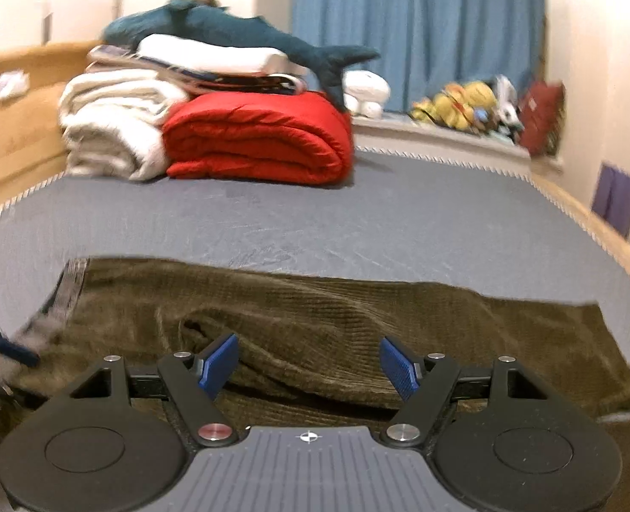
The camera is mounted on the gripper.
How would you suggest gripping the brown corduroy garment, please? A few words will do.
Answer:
Gently pinch a raised fabric fold
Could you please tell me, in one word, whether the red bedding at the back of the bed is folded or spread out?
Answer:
Folded
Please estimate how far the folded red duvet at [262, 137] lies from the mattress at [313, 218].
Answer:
30.9 cm.
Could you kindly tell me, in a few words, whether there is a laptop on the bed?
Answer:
No, no laptop is visible
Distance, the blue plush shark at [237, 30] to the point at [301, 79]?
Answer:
32.7 cm.
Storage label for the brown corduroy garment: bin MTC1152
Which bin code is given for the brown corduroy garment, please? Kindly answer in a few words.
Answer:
Bin MTC1152
